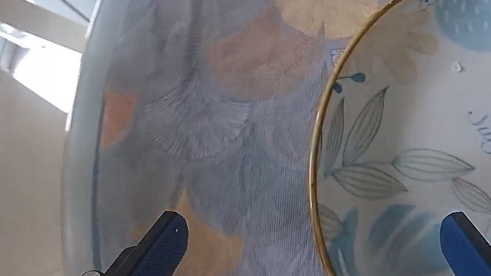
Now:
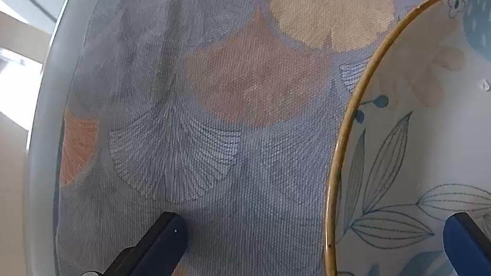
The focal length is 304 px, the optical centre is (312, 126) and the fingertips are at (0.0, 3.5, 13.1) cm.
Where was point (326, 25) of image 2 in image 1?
[320, 18]
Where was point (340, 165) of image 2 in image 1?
[321, 124]
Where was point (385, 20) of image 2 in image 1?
[369, 13]
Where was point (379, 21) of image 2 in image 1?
[365, 14]
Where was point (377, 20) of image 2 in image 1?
[363, 13]
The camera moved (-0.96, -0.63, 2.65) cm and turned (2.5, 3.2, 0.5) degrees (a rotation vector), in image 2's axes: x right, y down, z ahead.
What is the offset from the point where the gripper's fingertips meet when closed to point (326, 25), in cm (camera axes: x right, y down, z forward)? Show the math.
Match in image 1: (320, 18)
Lens distortion: small
With the camera's turn undone = (320, 18) rotated by (-2.5, -3.2, -0.5) degrees = (302, 33)
Parallax in x = 302 − 326 = -24 px
Pixels from centre = 302 − 312 = -10 px
Depth = (focal length × move right − pixels from centre × move ahead) ÷ parallax = (304 × (-0.96) − (-10) × 2.65) ÷ (-24) = (-291.84 − (-26.5)) ÷ (-24) = -265.34 ÷ (-24) = 11.1 cm
Right of the camera = (x − centre x) × depth ÷ focal length = (326 − 312) × 11.1 ÷ 304 = 0.5 cm
Down from the camera = (y − centre y) × depth ÷ focal length = (25 − 126) × 11.1 ÷ 304 = -3.7 cm
Offset = (right, down, depth) − fingertips = (0.5, -3.7, 11.1) − (0.0, 3.5, 13.1) = (0.5, -7.2, -2.0) cm
Is that point where the fingertips would close? no
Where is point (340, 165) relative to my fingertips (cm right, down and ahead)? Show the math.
Match in image 1: (321, 124)
Lens distortion: small
With the camera's turn undone = (321, 124) rotated by (-2.5, -3.2, -0.5) degrees = (304, 137)
Parallax in x = 304 − 340 = -36 px
Pixels from centre = 304 − 312 = -8 px
Depth = (focal length × move right − pixels from centre × move ahead) ÷ parallax = (304 × (-0.96) − (-8) × 2.65) ÷ (-36) = (-291.84 − (-21.2)) ÷ (-36) = -270.64 ÷ (-36) = 7.5 cm
Right of the camera = (x − centre x) × depth ÷ focal length = (340 − 312) × 7.5 ÷ 304 = 0.7 cm
Down from the camera = (y − centre y) × depth ÷ focal length = (165 − 126) × 7.5 ÷ 304 = 1.0 cm
Offset = (right, down, depth) − fingertips = (0.7, 1.0, 7.5) − (0.0, 3.5, 13.1) = (0.7, -2.5, -5.6) cm
Is that point where the fingertips would close? no
